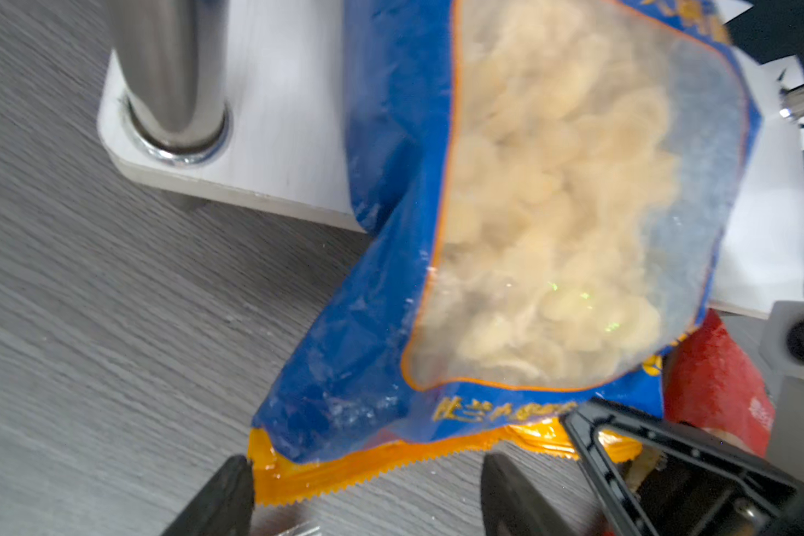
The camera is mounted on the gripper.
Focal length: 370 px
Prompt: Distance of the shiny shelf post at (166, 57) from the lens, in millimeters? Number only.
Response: 77

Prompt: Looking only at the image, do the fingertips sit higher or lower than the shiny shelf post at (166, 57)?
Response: lower

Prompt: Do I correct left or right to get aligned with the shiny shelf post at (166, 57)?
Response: left

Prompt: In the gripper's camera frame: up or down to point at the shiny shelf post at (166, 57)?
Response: up

